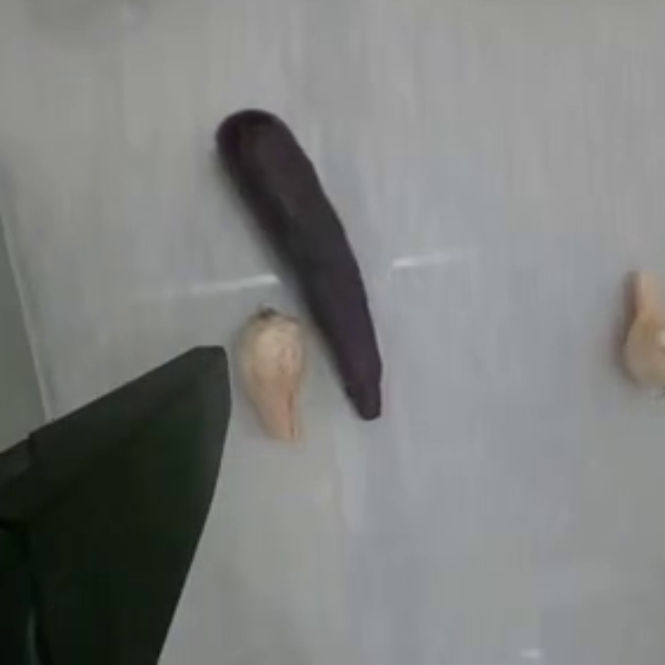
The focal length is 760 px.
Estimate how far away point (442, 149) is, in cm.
43.5
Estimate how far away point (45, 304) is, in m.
0.36
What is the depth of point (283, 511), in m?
0.38
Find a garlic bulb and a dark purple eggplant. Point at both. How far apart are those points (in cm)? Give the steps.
Garlic bulb: pixel (276, 332), depth ≈ 35.8 cm
Dark purple eggplant: pixel (269, 168), depth ≈ 36.6 cm
Offset across the image ≈ 7.8 cm
Depth offset = 36.6 - 35.8 = 0.8 cm
Straight-line distance = sqrt(offset across the image^2 + depth offset^2) = sqrt(7.8^2 + 0.8^2) = 7.8 cm
